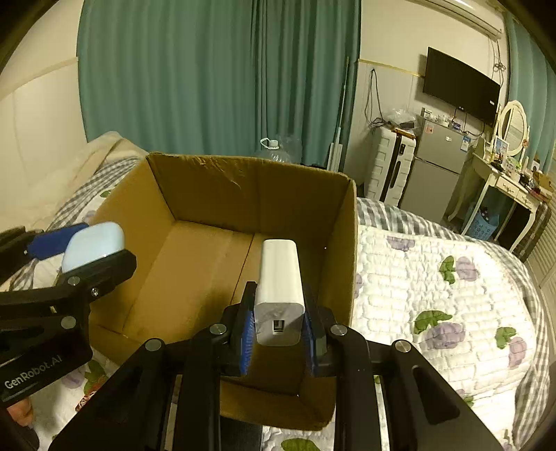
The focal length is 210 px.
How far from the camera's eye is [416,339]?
0.557 feet

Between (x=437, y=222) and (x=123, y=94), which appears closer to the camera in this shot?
(x=123, y=94)

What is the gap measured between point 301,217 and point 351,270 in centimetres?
10.5

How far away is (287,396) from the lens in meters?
0.145

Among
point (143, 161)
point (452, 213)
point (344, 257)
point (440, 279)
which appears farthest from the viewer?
point (452, 213)

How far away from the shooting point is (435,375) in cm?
4.4

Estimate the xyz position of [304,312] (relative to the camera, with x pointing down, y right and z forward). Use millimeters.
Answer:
(35, 12, 91)

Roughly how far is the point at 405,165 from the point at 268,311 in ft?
5.028

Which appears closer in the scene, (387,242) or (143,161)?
(143,161)

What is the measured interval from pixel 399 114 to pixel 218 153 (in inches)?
54.76

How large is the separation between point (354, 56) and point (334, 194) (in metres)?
1.862

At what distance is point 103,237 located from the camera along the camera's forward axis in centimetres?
10.2

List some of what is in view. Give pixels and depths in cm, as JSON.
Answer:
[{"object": "floral quilt", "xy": [434, 288], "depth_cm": 21.3}, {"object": "earbud case", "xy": [93, 244], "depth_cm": 9.5}, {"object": "white charger", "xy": [279, 284], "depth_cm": 9.9}, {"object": "box", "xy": [243, 187], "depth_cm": 20.6}]

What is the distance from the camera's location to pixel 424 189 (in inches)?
50.38

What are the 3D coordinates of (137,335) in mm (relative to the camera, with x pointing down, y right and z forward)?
(113, -156, 181)

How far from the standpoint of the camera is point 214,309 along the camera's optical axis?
0.208 metres

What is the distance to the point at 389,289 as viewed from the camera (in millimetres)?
222

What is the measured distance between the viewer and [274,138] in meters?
1.973
